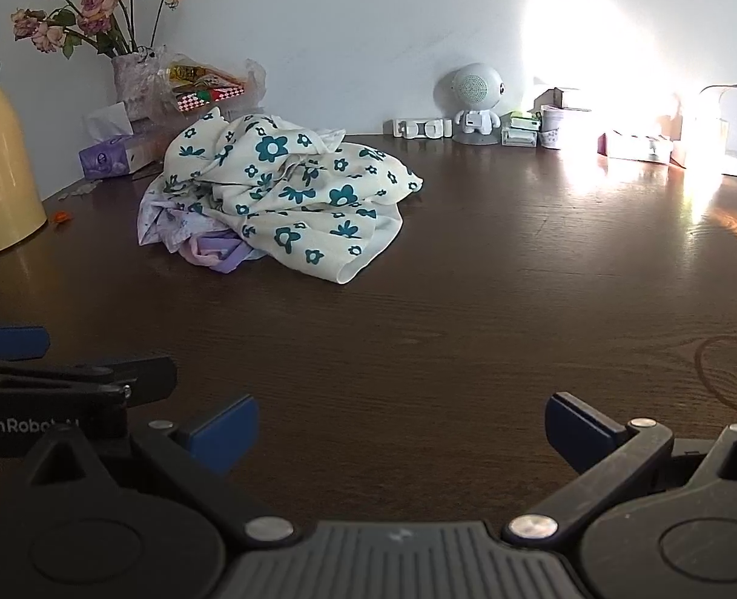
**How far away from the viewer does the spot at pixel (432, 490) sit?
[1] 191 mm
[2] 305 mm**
1

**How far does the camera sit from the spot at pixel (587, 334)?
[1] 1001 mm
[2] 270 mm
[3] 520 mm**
2

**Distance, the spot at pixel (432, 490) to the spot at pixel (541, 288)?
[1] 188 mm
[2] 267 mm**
1

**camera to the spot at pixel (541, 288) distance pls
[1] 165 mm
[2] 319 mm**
2

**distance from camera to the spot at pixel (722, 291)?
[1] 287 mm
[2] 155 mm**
1

